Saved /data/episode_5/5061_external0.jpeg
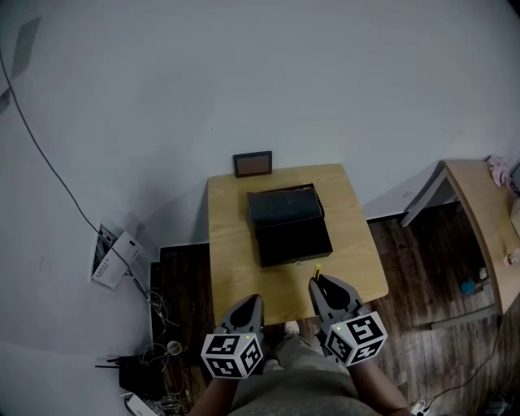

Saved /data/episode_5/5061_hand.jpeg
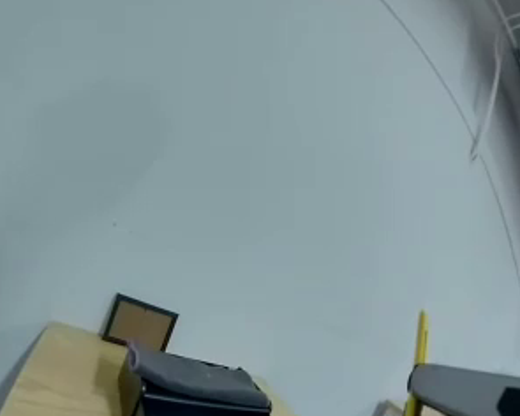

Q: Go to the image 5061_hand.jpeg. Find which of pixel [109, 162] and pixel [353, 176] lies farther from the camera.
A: Pixel [353, 176] sits farther back.
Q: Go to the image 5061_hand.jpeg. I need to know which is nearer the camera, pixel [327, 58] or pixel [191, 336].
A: It's pixel [191, 336].
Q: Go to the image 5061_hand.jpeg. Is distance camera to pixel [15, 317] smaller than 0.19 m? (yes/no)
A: No
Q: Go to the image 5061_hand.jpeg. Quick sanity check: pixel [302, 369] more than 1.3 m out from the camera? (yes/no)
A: No
